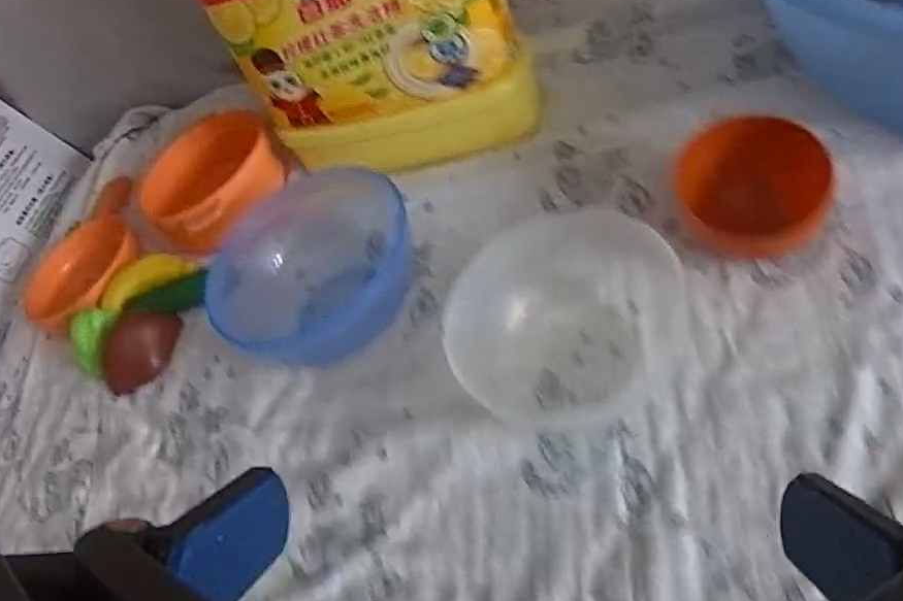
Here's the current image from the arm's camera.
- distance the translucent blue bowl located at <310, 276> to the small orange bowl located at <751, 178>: 0.223 m
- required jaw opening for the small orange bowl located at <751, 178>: 0.065 m
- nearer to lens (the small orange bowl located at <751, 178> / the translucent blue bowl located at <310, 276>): the small orange bowl
